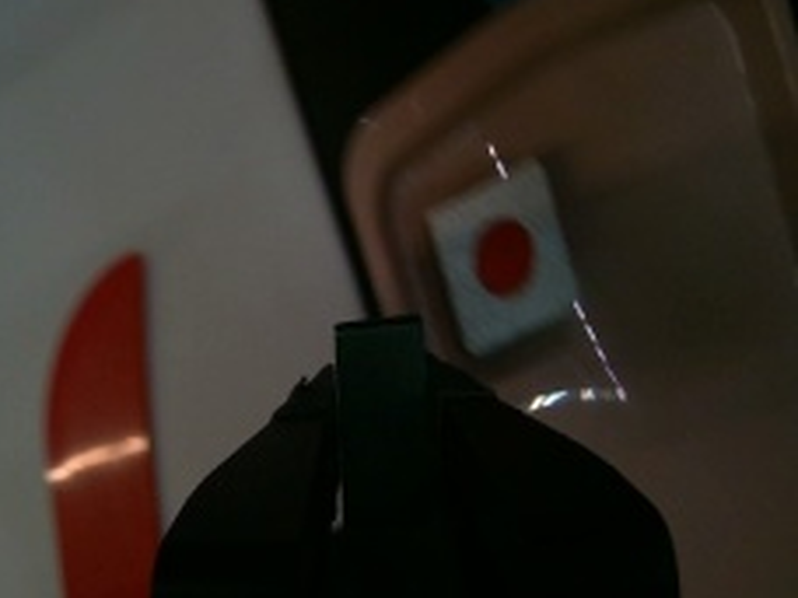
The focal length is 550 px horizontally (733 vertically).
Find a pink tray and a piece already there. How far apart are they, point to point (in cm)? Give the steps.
Pink tray: at (691, 124), depth ≈ 18.3 cm
Piece already there: at (498, 257), depth ≈ 18.2 cm
Gap across the image ≈ 7.4 cm
Depth gap = 18.3 - 18.2 = 0.1 cm
Straight-line distance = sqrt(gap across the image^2 + depth gap^2) = sqrt(7.4^2 + 0.1^2) = 7.4 cm
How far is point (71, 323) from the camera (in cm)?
19.1
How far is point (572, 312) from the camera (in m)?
0.189
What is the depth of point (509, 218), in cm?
18.1
